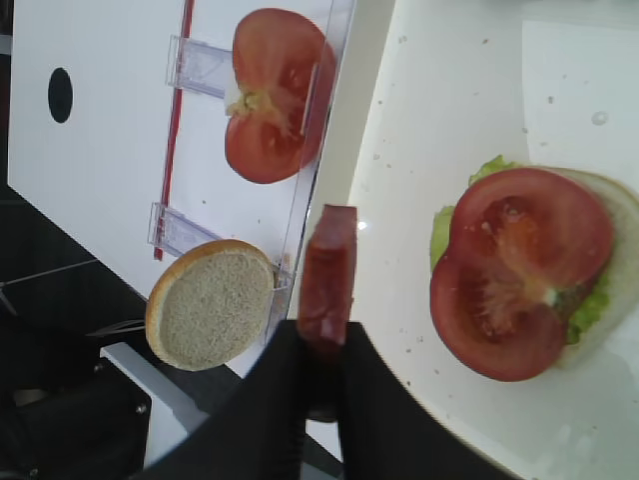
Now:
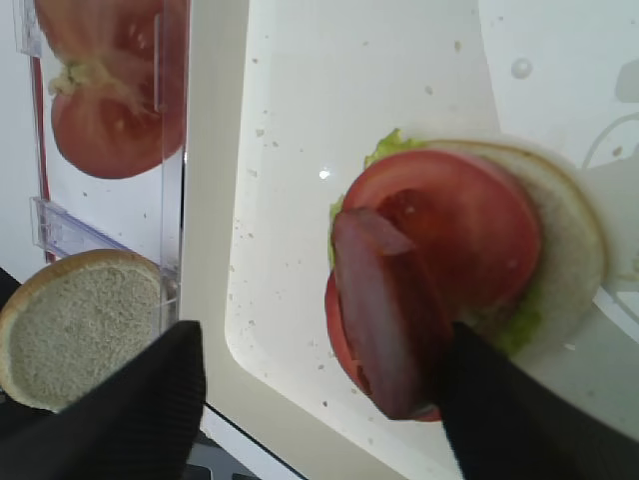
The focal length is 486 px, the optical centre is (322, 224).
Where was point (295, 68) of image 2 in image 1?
[414, 109]
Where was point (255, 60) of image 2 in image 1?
[380, 102]
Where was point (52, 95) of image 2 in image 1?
[229, 116]
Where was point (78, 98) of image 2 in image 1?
[248, 119]
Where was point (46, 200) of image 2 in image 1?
[165, 205]
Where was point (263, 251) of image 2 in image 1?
[366, 251]
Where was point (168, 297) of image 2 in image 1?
[274, 287]
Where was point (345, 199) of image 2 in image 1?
[459, 203]
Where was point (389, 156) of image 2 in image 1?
[497, 172]
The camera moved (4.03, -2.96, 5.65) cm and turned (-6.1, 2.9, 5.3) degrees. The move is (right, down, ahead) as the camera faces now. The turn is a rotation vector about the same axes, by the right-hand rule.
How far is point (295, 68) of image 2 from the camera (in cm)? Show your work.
In image 1: (414, 109)
Lens distortion: small
Without the rotation = (414, 109) rotated by (6.1, -2.9, -5.3) degrees = (378, 47)
Shift in x = 378 - 295 = 83 px
Pixels from centre = 378 - 322 = 56 px
Depth = (focal length * move right - pixels from centre * move ahead) / shift = (486 * 4.03 - 56 * 5.65) / 83 = (1958.58 - 316.4) / 83 = 1642.18 / 83 = 19.8 cm
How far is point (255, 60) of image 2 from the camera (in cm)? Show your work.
In image 1: (380, 102)
Lens distortion: small
Without the rotation = (380, 102) rotated by (6.1, -2.9, -5.3) degrees = (342, 42)
Shift in x = 342 - 255 = 87 px
Pixels from centre = 342 - 322 = 20 px
Depth = (focal length * move right - pixels from centre * move ahead) / shift = (486 * 4.03 - 20 * 5.65) / 87 = (1958.58 - 113) / 87 = 1845.58 / 87 = 21.2 cm
